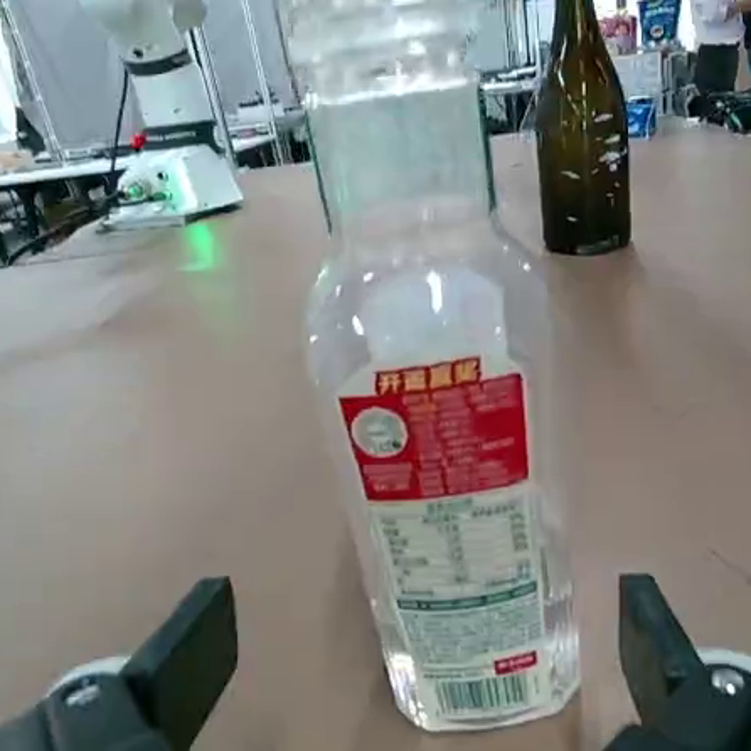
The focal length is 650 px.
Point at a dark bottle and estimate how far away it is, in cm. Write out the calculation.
Position in the image: (580, 127)
Edge pixels: (540, 100), (622, 96)
Span in pixels = √((622 - 540)² + (100 - 96)²) = 82 px
Actual span ≈ 7.4 cm
Distance = focal length · actual span / span in pixels = 650 · 7.4 / 82 = 58.7 cm
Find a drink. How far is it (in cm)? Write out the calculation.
Position in the image: (426, 305)
Edge pixels: (310, 347), (547, 327)
Span in pixels = √((547 - 310)² + (347 - 327)²) = 238 px
Actual span ≈ 5.4 cm
Distance = focal length · actual span / span in pixels = 650 · 5.4 / 238 = 14.7 cm
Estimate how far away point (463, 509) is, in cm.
15.6
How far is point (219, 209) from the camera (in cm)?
113.3
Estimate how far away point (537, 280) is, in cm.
15.7
